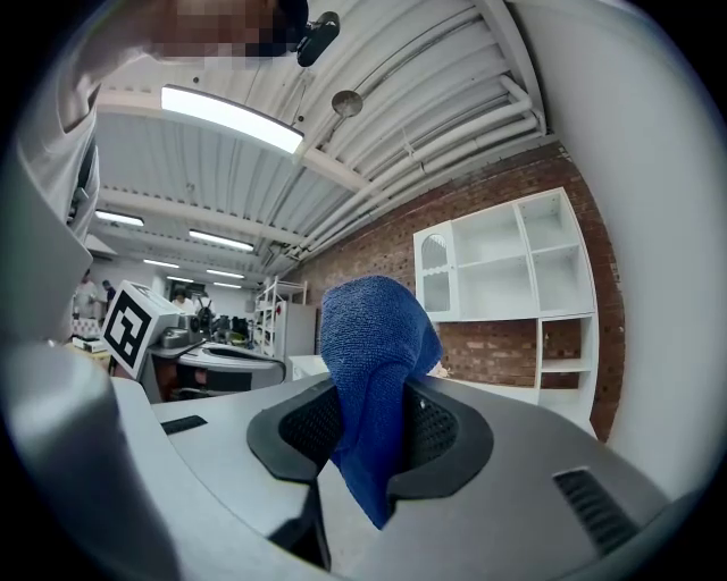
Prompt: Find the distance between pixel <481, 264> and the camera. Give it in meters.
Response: 0.88

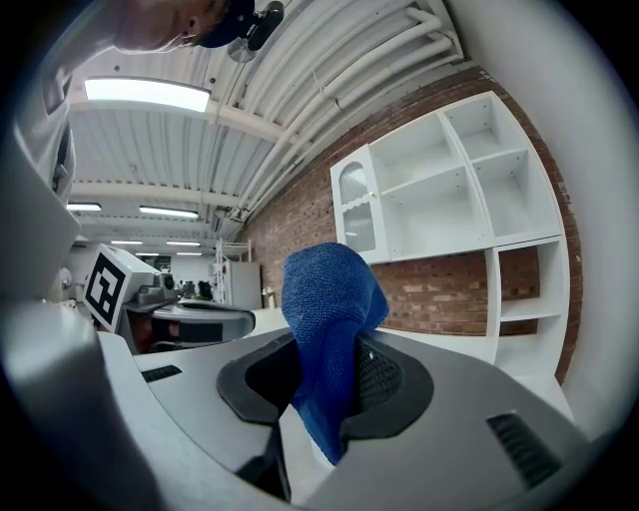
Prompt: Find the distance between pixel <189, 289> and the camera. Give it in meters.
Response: 4.41

